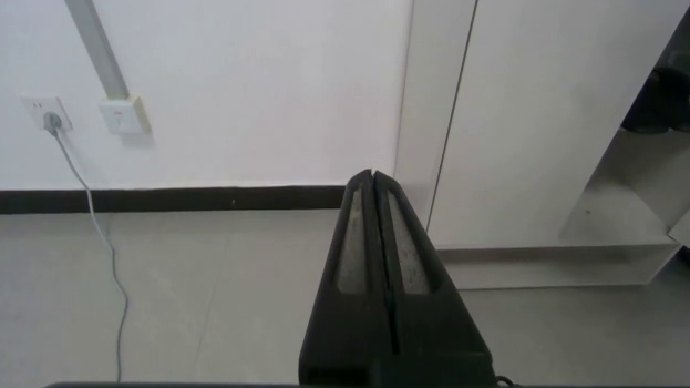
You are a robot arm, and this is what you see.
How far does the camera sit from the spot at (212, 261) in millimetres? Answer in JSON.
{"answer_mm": 848}
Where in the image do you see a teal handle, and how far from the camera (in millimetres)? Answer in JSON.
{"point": null, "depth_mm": null}
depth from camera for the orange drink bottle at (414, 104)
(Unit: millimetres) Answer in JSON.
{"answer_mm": null}
